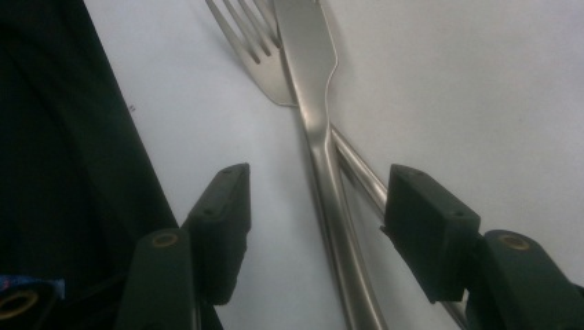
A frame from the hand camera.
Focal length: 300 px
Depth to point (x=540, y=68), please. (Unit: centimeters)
I'd estimate 12.9 cm.
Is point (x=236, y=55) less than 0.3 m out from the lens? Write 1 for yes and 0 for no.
1
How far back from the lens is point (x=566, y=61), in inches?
Somewhere near 5.1 in.
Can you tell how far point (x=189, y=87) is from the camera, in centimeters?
13.8 cm, roughly.
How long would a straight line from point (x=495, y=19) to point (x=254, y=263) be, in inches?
I get 6.0 in.
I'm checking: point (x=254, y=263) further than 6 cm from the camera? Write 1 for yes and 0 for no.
1
